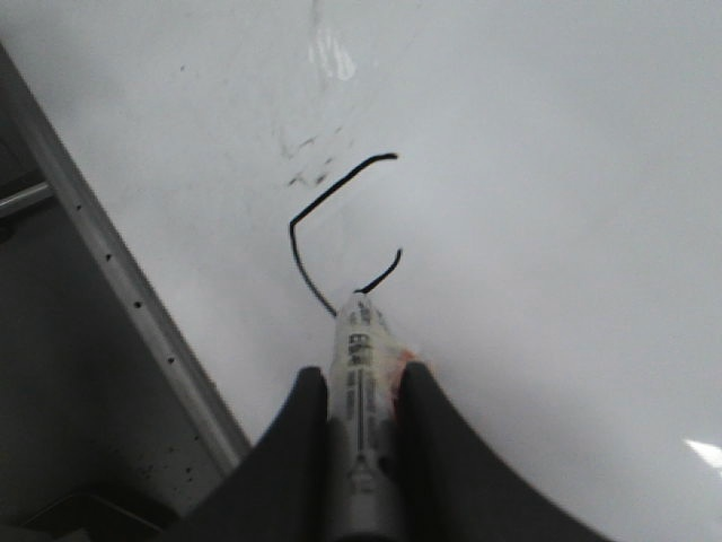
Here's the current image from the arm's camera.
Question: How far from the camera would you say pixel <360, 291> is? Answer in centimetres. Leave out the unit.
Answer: 20.3

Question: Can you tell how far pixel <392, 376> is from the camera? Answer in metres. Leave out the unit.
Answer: 0.109

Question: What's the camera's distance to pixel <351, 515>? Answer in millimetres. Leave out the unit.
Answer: 77

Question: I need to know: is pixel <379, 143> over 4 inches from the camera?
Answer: yes

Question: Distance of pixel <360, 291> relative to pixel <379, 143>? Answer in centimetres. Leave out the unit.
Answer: 5.4

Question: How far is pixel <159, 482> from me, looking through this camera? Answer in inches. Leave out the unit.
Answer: 40.4

